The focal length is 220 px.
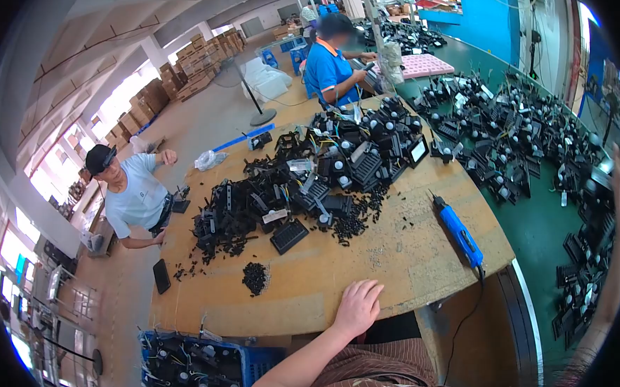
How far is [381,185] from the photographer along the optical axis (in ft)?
2.18

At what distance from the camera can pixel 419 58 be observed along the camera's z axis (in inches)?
48.00

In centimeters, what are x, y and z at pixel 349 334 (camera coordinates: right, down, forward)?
(8.4, 29.9, 38.1)

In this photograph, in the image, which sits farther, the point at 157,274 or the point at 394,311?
the point at 157,274

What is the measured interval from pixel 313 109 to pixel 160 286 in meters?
2.95

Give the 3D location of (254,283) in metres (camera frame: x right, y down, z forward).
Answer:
(-0.161, 0.263, 0.579)

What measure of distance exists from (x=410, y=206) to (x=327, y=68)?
0.95 meters

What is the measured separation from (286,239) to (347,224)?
18.3cm

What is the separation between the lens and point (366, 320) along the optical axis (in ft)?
1.33

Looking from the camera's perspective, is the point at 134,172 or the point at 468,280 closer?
the point at 468,280

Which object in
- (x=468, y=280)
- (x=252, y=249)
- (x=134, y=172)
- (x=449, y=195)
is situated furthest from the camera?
(x=134, y=172)

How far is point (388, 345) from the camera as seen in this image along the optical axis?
52.3 cm

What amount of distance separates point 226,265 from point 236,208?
0.678 feet

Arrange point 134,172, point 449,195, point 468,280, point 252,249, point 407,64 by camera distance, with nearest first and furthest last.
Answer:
point 468,280
point 449,195
point 252,249
point 134,172
point 407,64

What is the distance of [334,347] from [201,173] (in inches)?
40.21

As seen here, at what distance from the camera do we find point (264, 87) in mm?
3266

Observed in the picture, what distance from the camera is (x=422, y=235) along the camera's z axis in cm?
52.1

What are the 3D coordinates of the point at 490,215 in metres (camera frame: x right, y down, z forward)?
(0.535, 0.068, 0.474)

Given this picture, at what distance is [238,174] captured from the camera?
936 mm

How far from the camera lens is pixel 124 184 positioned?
2.925 feet

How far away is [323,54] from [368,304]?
4.195 feet

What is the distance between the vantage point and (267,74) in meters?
3.41

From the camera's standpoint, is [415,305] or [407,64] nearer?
[415,305]
